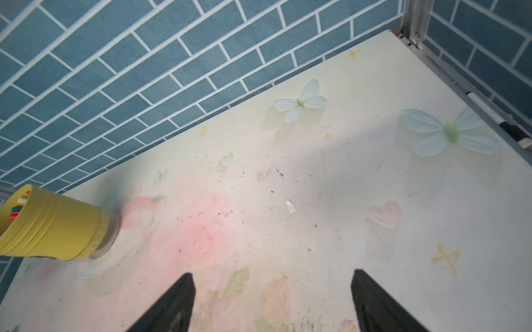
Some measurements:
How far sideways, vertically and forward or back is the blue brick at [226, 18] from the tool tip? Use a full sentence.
For the jaws to reach the blue brick at [226, 18], they need to travel 3.2 inches left, 6.7 inches up and 14.4 inches forward.
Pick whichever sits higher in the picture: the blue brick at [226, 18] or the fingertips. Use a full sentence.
The blue brick at [226, 18] is higher in the picture.
